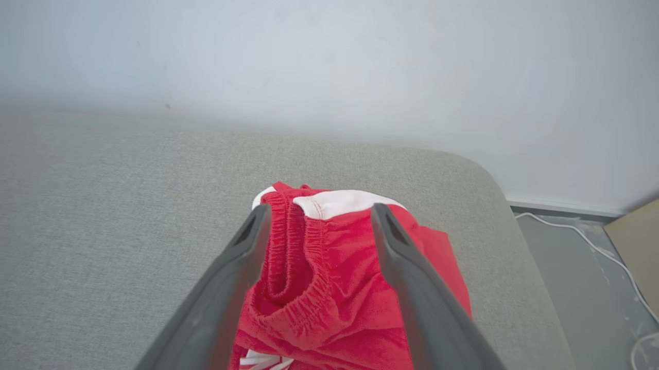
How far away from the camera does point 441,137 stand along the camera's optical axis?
517 millimetres

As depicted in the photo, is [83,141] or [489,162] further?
[489,162]

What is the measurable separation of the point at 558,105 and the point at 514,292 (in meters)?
0.381

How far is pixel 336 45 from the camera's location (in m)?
0.388

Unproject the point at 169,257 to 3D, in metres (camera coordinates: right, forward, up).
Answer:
(-0.147, 0.233, -0.069)

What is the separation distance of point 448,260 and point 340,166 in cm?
17.0

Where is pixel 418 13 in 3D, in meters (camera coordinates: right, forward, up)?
(0.126, 0.346, 0.238)

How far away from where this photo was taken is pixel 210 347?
5.6 centimetres

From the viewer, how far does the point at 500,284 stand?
0.889ft

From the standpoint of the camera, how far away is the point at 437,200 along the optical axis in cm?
33.1

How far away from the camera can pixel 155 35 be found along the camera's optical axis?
0.391 m

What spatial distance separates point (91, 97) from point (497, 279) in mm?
754

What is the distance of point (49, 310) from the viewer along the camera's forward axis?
19.5 cm

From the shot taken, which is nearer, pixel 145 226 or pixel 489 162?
pixel 145 226

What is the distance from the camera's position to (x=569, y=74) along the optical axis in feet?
1.299

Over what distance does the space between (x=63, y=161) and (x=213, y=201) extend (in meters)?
0.191

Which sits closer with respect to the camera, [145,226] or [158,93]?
[145,226]
